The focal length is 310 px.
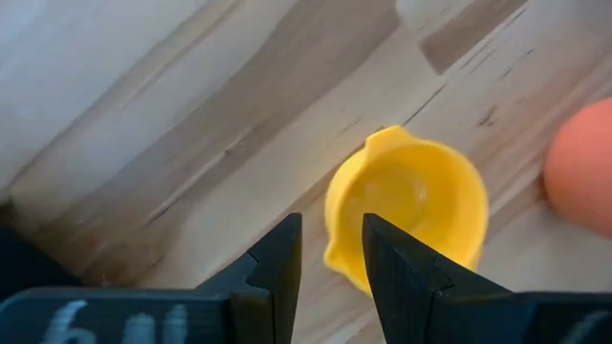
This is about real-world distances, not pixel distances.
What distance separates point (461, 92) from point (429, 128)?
2.6 cm

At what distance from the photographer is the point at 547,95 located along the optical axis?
0.177 meters

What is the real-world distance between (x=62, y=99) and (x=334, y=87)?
0.126 m

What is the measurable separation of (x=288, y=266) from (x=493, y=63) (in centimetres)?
16.6

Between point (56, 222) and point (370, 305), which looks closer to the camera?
point (56, 222)

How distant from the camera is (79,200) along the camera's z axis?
147mm

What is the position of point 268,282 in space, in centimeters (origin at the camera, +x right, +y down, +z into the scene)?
(-0.8, 2.1, 6.0)

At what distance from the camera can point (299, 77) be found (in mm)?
154

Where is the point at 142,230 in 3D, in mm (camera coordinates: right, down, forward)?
(-83, 28, 155)

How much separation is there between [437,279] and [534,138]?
0.541ft

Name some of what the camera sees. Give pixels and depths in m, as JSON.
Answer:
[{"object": "yellow cup", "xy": [411, 210], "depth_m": 0.170}]

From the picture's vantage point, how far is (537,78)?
0.174 metres

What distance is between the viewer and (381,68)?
15.9cm

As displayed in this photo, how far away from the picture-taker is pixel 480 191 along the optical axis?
0.139 metres

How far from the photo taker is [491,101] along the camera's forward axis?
172 millimetres

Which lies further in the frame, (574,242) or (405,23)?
(574,242)

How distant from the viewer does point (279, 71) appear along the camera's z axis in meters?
0.152

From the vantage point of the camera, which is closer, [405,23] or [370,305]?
[405,23]
